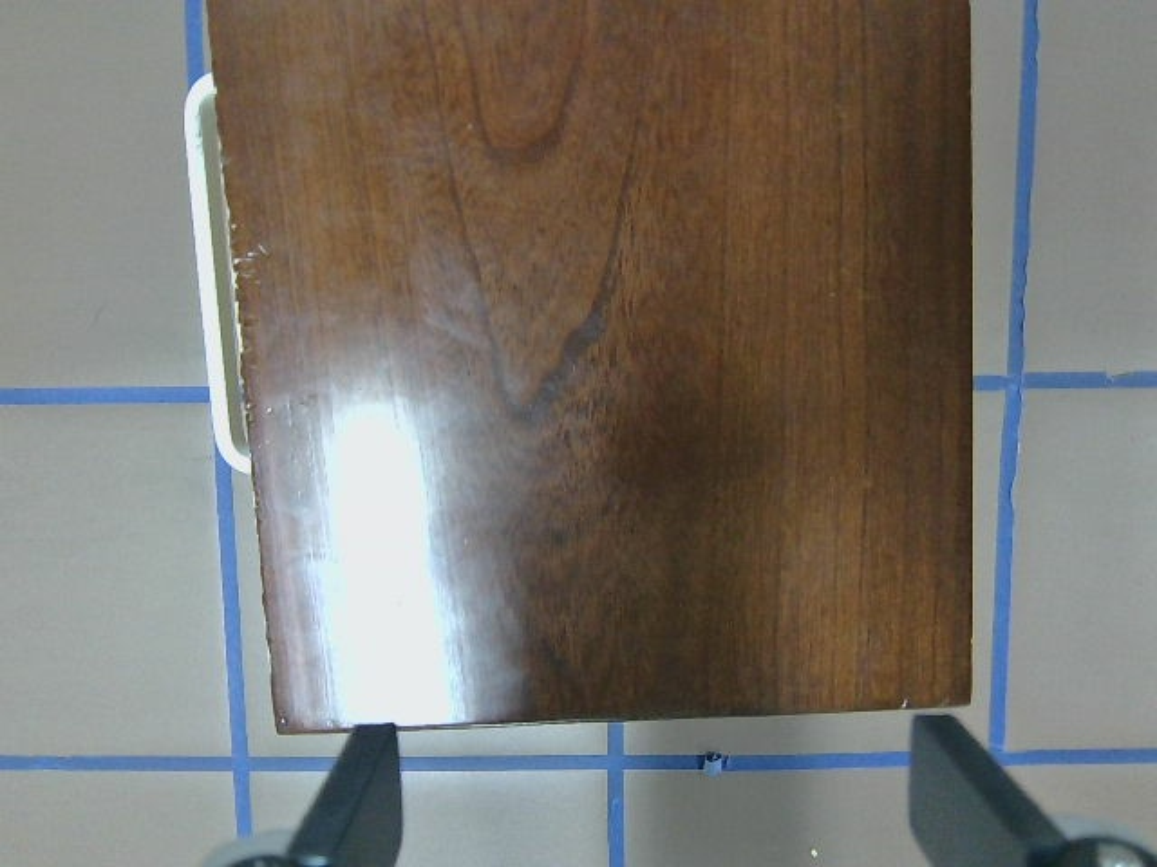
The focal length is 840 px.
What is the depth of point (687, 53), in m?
0.29
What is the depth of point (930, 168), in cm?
28.9
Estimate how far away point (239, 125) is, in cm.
29.0
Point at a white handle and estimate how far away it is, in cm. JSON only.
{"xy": [210, 244], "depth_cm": 38.2}
